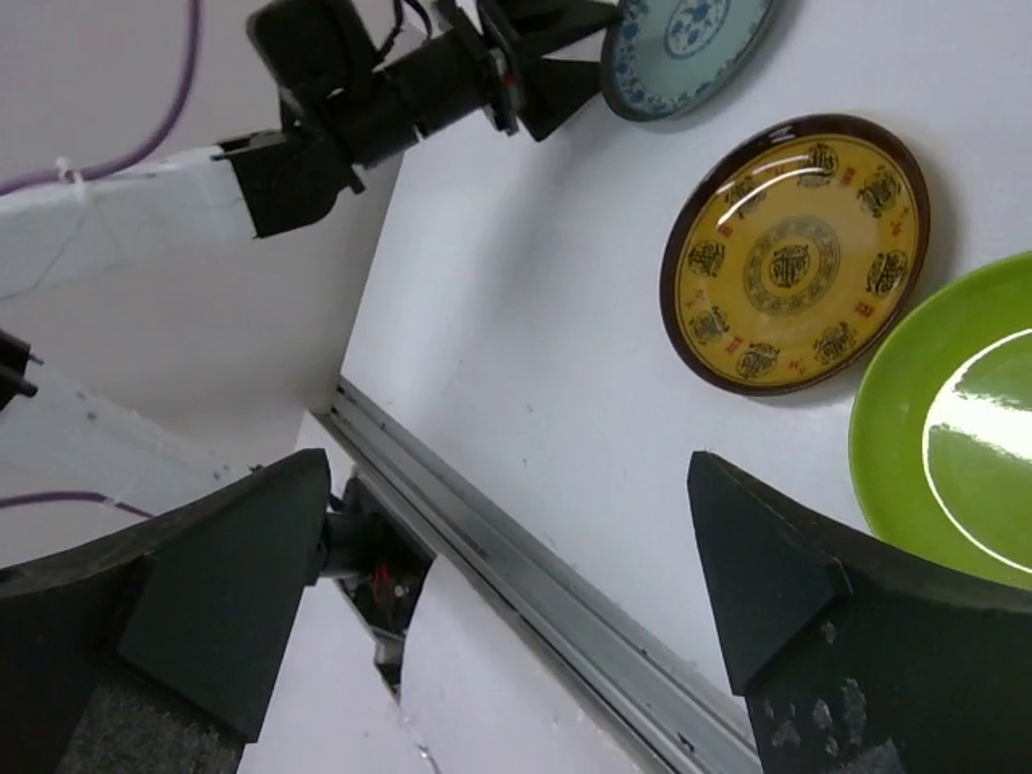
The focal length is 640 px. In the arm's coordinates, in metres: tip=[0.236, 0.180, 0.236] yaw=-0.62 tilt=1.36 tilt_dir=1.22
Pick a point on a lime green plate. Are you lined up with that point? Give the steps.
Lime green plate: pixel (968, 437)
Spot straight below the gripper: (894, 535)
Error right in the image ≈ 0.037 m
Error up in the image ≈ 0.036 m
Image right, in the arm's axes = (cos(yaw), sin(yaw)) = (cos(-0.62), sin(-0.62)) = (0.814, -0.581)
Image up, in the arm's axes = (-sin(yaw), cos(yaw)) = (0.581, 0.814)
Move = error right × image right + error up × image up = 0.037 × (0.814, -0.581) + 0.036 × (0.581, 0.814) = (0.051, 0.008) m
Target = tip + move = (0.236, 0.180) + (0.051, 0.008) = (0.287, 0.188) m
Distance to move = √(0.051² + 0.008²) = 0.052 m
Lined up (within 0.02 m)? 0.052 ≥ 0.02, so no
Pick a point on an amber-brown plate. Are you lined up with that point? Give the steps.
Amber-brown plate: pixel (797, 252)
Spot straight below the gripper: (894, 535)
Error right in the image ≈ -0.018 m
Error up in the image ≈ 0.149 m
Image right, in the arm's axes = (cos(yaw), sin(yaw)) = (cos(-0.62), sin(-0.62)) = (0.814, -0.581)
Image up, in the arm's axes = (-sin(yaw), cos(yaw)) = (0.581, 0.814)
Move = error right × image right + error up × image up = -0.018 × (0.814, -0.581) + 0.149 × (0.581, 0.814) = (0.072, 0.132) m
Target = tip + move = (0.236, 0.180) + (0.072, 0.132) = (0.308, 0.312) m
Distance to move = √(0.072² + 0.132²) = 0.150 m
Lined up (within 0.02 m)? 0.150 ≥ 0.02, so no
